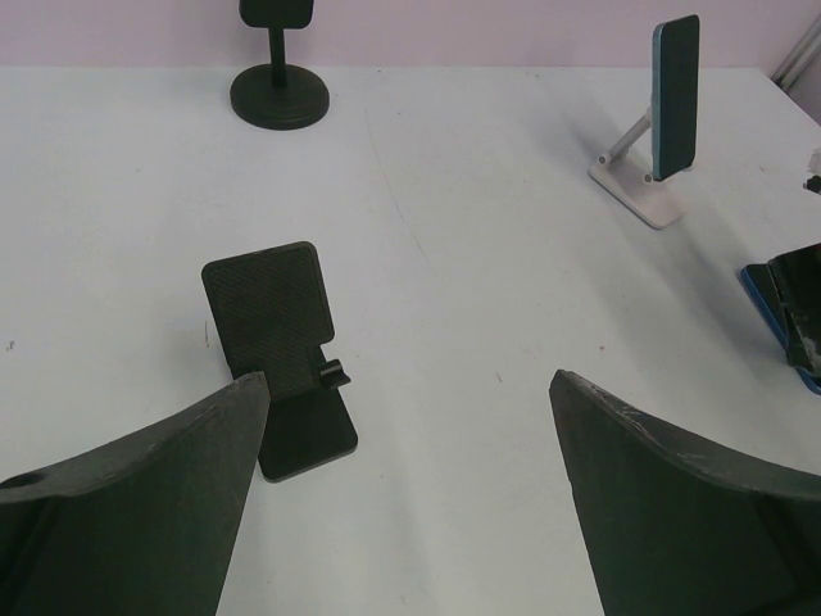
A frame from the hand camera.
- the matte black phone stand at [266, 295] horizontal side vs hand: left
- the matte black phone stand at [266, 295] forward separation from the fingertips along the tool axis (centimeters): 12
